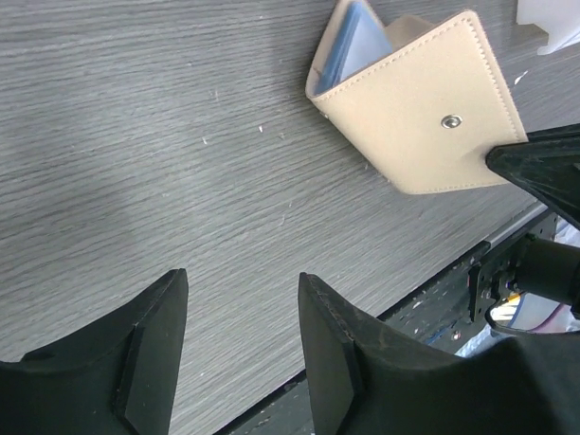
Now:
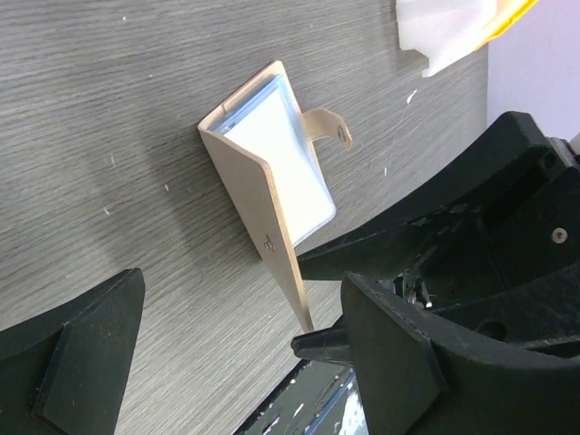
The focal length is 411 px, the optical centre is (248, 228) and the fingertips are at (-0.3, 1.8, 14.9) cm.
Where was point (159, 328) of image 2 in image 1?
[235, 262]
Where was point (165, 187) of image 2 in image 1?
[259, 128]
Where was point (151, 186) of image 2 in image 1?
[247, 124]
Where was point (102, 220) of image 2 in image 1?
[200, 148]
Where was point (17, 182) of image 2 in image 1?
[134, 99]
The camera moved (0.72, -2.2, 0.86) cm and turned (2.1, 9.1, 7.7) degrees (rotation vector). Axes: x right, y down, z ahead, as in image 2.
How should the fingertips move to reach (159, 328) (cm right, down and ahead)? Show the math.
In image 1: (235, 262)
Lens distortion: small
Corrected for the turn = (235, 262) rotated by (-2.1, -9.1, -7.7) degrees = (175, 284)
Disparity in y = 284 − 328 = -44 px
Pixels from centre = 284 − 228 = 56 px
Depth = (focal length × move down − pixels from centre × move ahead) ÷ disparity = (411 × (-2.2) − 56 × 0.86) ÷ (-44) = (-904.2 − 48.16) ÷ (-44) = -952.36 ÷ (-44) = 21.6 cm
Right of the camera = (x − centre x) × depth ÷ focal length = (159 − 248) × 21.6 ÷ 411 = -4.7 cm
Down from the camera = (y − centre y) × depth ÷ focal length = (328 − 228) × 21.6 ÷ 411 = 5.3 cm
From the fingertips = (right, down, depth) − fingertips = (-4.7, 5.3, 21.6) − (-0.3, 1.8, 14.9) = (-4.4, 3.5, 6.7) cm
Between the fingers? no
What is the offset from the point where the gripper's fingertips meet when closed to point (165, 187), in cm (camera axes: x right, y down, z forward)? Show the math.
In image 1: (259, 128)
Lens distortion: small
Corrected for the turn = (259, 128) rotated by (-2.1, -9.1, -7.7) degrees = (181, 147)
Disparity in y = 147 − 187 = -40 px
Pixels from centre = 147 − 228 = -81 px
Depth = (focal length × move down − pixels from centre × move ahead) ÷ disparity = (411 × (-2.2) − (-81) × 0.86) ÷ (-40) = (-904.2 − (-69.66)) ÷ (-40) = -834.54 ÷ (-40) = 20.9 cm
Right of the camera = (x − centre x) × depth ÷ focal length = (165 − 248) × 20.9 ÷ 411 = -4.2 cm
Down from the camera = (y − centre y) × depth ÷ focal length = (187 − 228) × 20.9 ÷ 411 = -2.1 cm
From the fingertips = (right, down, depth) − fingertips = (-4.2, -2.1, 20.9) − (-0.3, 1.8, 14.9) = (-3.9, -3.9, 6.0) cm
Between the fingers? no
